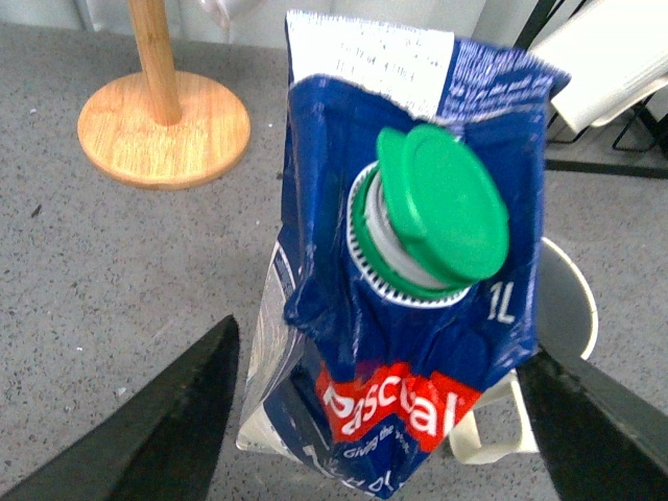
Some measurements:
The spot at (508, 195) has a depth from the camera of 78 millimeters.
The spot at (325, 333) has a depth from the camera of 73 millimeters.
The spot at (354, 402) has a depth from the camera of 80 millimeters.
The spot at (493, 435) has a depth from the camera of 249 millimeters.
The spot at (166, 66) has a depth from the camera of 289 millimeters.
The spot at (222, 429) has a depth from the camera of 91 millimeters.
